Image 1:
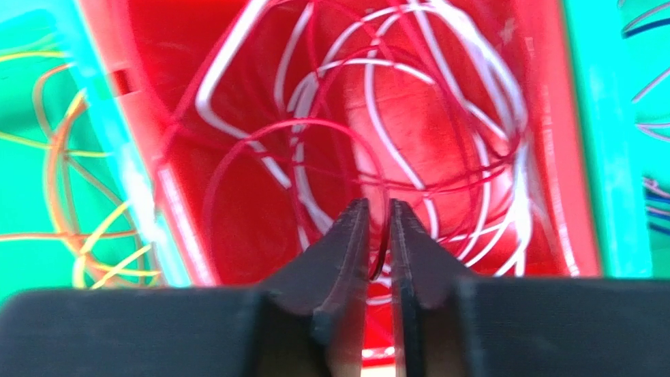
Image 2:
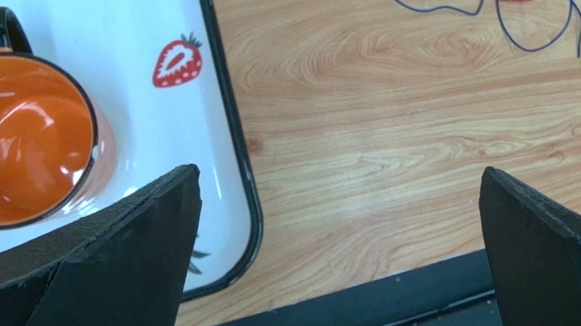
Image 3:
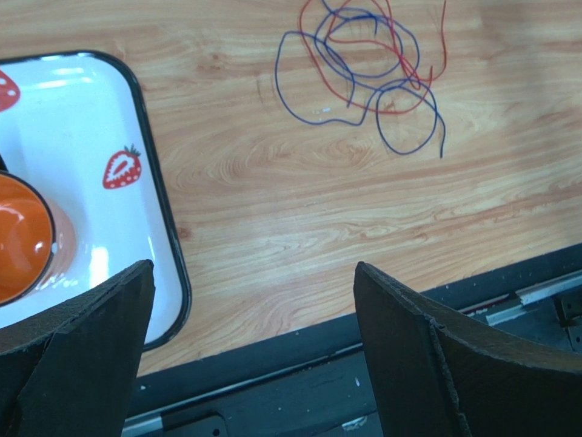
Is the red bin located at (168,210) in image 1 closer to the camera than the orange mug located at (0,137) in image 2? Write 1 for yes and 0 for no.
1
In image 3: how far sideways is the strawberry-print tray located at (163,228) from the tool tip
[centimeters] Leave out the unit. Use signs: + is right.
-8.4
